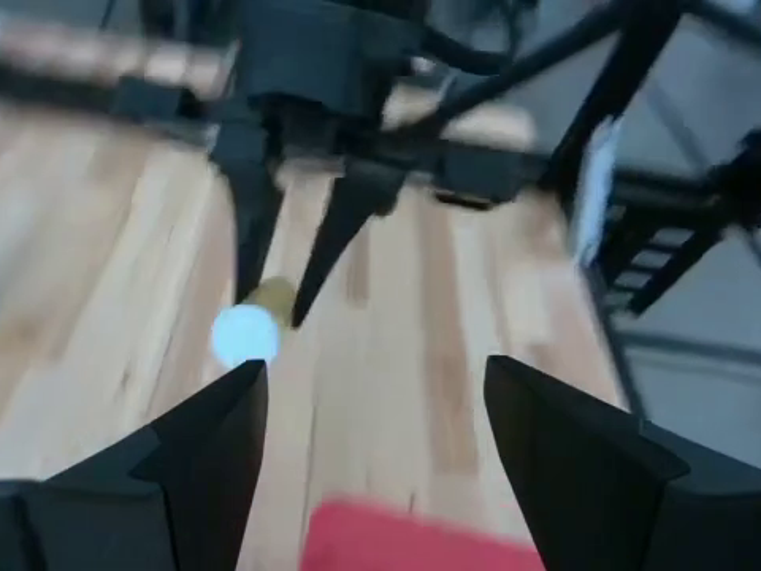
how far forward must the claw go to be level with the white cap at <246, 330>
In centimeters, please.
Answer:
10.7
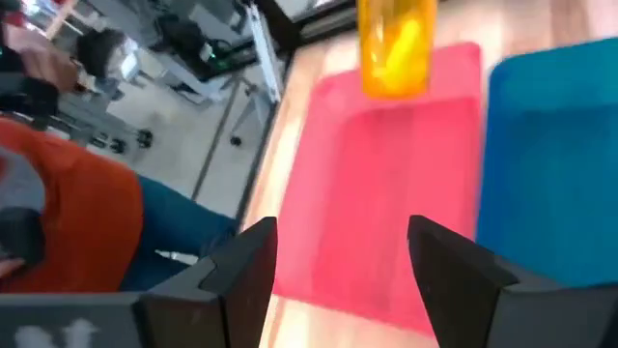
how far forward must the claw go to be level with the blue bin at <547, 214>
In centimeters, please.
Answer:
13.2
